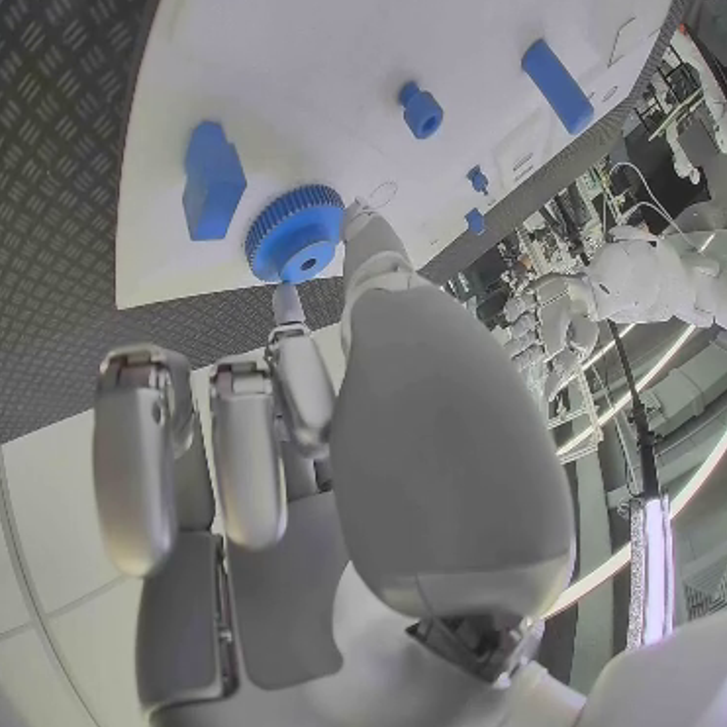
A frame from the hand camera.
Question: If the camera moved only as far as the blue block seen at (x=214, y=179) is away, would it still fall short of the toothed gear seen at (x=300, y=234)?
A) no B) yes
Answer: B) yes

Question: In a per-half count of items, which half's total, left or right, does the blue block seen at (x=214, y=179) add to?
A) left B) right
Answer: A) left

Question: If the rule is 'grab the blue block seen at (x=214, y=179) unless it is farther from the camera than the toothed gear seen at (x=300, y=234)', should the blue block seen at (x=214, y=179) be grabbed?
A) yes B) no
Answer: A) yes

